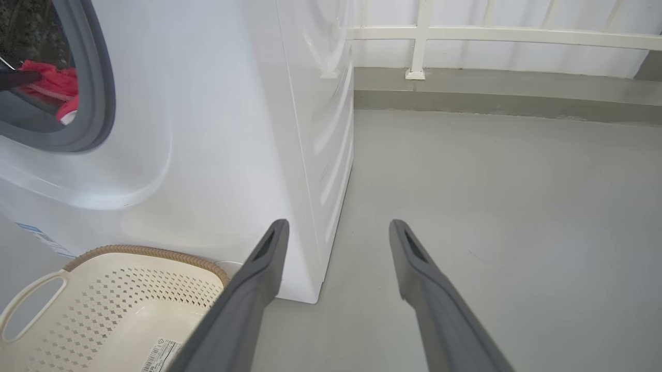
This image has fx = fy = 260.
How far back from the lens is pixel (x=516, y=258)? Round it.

51 centimetres

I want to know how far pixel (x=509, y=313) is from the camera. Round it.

43 centimetres

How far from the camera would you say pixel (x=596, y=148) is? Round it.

74 centimetres

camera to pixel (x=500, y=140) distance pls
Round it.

80 centimetres

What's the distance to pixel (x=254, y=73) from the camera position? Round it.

17 centimetres

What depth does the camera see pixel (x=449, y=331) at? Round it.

6 centimetres

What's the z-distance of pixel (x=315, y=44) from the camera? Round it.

27 centimetres

